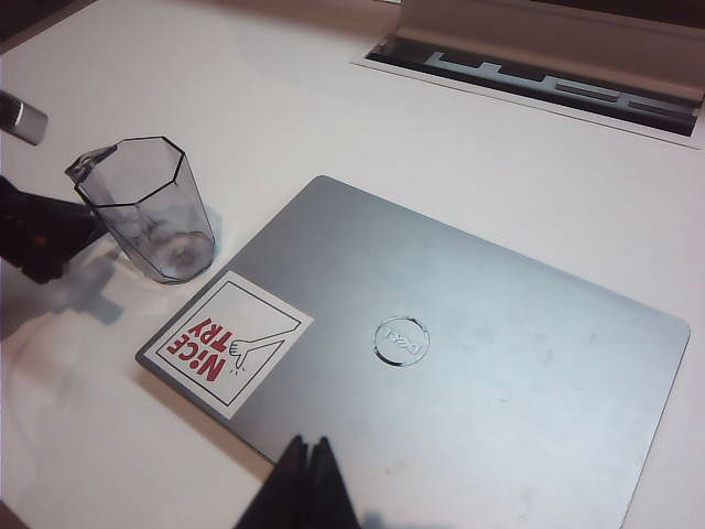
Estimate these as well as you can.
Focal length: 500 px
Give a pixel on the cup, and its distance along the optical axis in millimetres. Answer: <150, 209>, 362 millimetres
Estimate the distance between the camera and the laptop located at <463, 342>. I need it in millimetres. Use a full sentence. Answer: The distance between the lens and the laptop located at <463, 342> is 350 millimetres.
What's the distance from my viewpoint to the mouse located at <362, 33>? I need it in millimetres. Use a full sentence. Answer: I can't see the mouse here.
